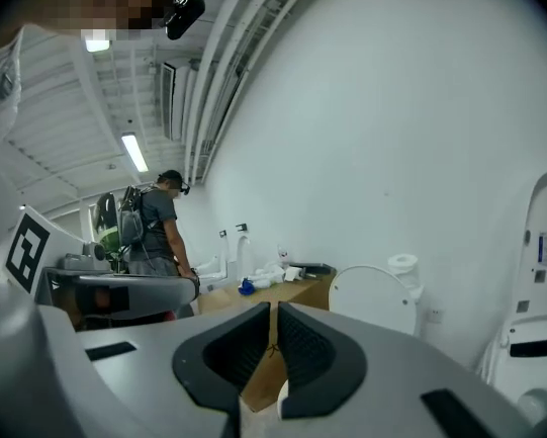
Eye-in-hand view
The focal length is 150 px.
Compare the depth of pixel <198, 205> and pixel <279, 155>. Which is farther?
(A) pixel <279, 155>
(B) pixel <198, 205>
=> (B) pixel <198, 205>
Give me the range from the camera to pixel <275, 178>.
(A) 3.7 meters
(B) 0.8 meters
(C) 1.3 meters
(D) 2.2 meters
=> (C) 1.3 meters
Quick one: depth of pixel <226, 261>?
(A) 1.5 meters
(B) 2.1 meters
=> (B) 2.1 meters
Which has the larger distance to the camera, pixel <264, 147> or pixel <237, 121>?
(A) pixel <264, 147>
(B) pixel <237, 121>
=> (B) pixel <237, 121>
